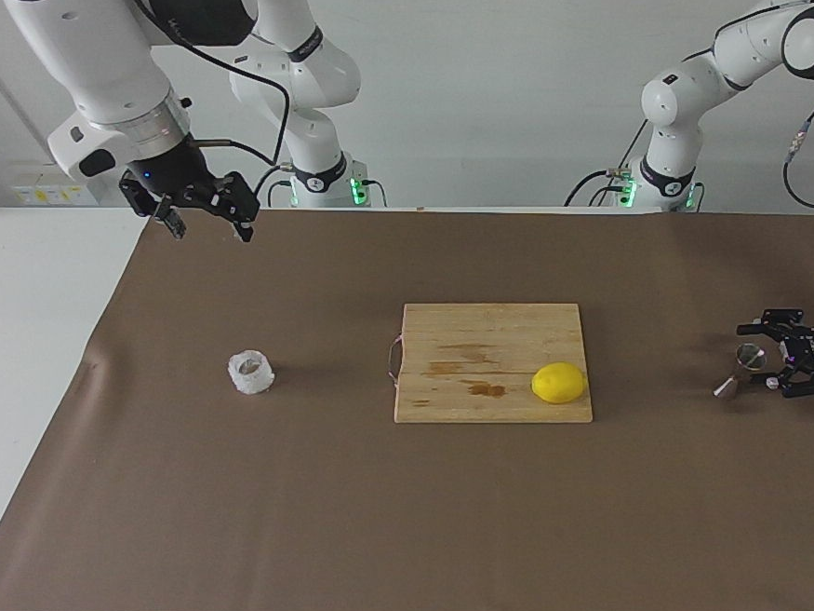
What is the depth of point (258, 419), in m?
0.953
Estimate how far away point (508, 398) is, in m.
0.965
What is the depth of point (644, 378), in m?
1.014
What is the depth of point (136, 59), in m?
0.517
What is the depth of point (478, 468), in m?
0.909
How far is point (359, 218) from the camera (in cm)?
124.2
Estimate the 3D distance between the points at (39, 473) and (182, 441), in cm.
21.3
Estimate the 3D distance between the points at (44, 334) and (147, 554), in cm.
49.6
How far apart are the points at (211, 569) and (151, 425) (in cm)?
27.5
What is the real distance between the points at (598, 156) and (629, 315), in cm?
98.5
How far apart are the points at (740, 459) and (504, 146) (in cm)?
127.9
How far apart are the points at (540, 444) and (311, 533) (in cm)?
37.8
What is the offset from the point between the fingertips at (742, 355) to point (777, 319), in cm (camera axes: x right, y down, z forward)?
6.4, -5.8, 1.6
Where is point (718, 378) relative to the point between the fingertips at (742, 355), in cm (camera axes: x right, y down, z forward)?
-0.2, 4.7, 8.9
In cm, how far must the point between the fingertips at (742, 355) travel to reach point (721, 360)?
11.1
